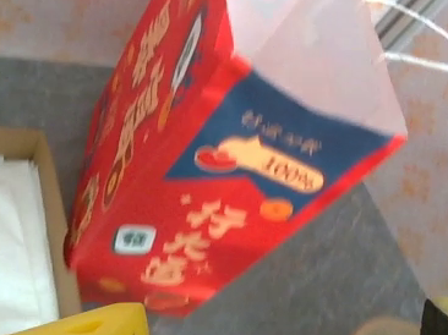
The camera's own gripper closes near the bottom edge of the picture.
- left or right of the jaws: the red-and-white paper bag at pixel (223, 170)
- Left
- Determine the axial distance between the fingertips and the red-and-white paper bag at pixel (223, 170). Report lengths in centimetres.
- Around 16.5cm
